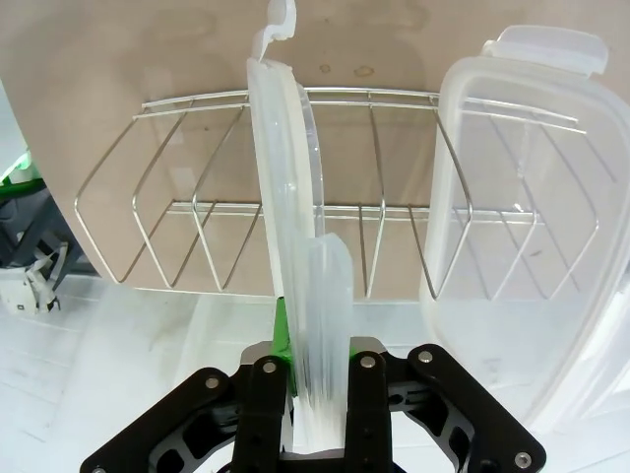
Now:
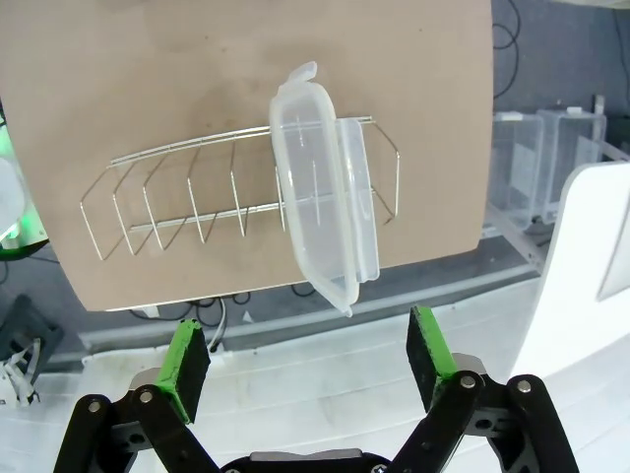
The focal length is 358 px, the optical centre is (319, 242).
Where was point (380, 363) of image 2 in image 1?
[422, 320]
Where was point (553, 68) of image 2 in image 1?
out of view
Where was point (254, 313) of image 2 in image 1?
hidden
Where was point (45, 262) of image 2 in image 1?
hidden
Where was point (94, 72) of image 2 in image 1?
out of view
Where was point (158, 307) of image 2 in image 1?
hidden
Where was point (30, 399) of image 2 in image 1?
[49, 306]
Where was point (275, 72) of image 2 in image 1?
[463, 5]
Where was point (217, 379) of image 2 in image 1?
[249, 305]
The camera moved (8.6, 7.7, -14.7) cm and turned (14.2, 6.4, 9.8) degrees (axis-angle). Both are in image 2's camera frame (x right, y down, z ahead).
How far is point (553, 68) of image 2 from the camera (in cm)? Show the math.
Match in image 1: out of view, so can't triangulate
Estimated depth ~ 117.1 cm
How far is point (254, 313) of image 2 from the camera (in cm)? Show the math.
Match in image 1: hidden, so can't triangulate
Estimated depth ~ 168.5 cm
